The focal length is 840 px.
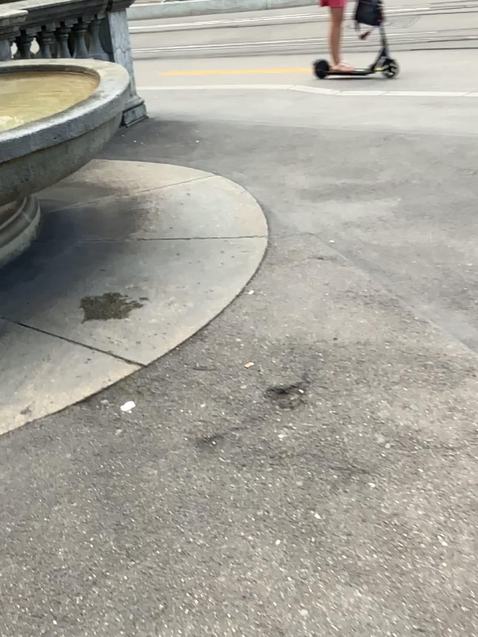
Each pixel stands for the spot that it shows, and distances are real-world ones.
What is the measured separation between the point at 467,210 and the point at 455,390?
1950 mm

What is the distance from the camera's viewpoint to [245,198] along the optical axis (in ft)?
16.4

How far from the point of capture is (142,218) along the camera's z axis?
4.81 m

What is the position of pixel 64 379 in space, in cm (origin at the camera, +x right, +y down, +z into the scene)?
(-66, 23, 317)

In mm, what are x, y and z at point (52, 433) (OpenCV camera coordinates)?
(-634, 392, 2826)

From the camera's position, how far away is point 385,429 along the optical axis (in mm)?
2748

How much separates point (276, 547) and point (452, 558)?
1.52ft

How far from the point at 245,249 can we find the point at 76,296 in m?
0.95

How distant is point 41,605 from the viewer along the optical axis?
6.81 ft

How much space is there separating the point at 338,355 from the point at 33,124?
168 cm

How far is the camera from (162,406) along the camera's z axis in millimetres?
2967

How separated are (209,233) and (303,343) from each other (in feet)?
4.53

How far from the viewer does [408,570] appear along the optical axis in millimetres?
2128

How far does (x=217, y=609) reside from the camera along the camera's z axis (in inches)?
80.4

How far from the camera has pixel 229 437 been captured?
276cm

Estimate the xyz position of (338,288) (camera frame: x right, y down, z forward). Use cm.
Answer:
(45, -13, 384)

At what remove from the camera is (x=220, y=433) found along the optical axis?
2786mm
